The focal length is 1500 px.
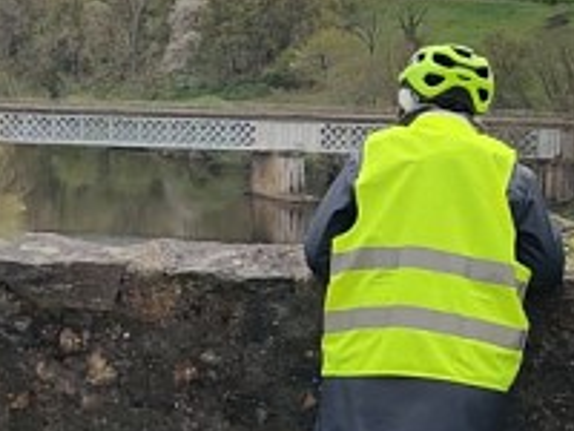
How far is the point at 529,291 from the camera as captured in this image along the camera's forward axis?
3.62m

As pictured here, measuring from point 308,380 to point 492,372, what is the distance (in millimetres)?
688

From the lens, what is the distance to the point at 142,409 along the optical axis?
3843 mm

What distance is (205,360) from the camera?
3812 mm

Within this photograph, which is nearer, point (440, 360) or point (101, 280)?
point (440, 360)

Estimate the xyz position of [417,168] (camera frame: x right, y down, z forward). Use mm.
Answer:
(282, -102, 3232)

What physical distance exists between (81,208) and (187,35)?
17261 millimetres

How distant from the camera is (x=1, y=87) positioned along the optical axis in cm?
6800

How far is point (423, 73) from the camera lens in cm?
346

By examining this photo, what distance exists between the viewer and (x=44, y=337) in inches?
151

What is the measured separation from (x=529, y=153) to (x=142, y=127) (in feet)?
69.0

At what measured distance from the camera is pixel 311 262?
3.48m

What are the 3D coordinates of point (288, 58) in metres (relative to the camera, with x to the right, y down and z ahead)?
(0.09, -7.46, 71.42)

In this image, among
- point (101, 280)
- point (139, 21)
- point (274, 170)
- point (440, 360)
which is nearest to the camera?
point (440, 360)

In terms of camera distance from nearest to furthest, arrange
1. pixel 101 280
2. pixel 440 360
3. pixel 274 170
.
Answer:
pixel 440 360 < pixel 101 280 < pixel 274 170

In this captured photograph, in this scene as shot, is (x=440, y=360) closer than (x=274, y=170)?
Yes

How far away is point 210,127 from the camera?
6175 centimetres

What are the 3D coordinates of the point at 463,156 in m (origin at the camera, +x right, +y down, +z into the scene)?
(0.38, -0.13, 3.24)

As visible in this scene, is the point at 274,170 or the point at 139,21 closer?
the point at 274,170

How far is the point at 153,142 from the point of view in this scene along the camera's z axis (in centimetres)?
6359

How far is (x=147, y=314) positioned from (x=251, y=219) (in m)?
56.0

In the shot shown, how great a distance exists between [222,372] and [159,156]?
64948mm

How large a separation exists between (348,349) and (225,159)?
6408cm
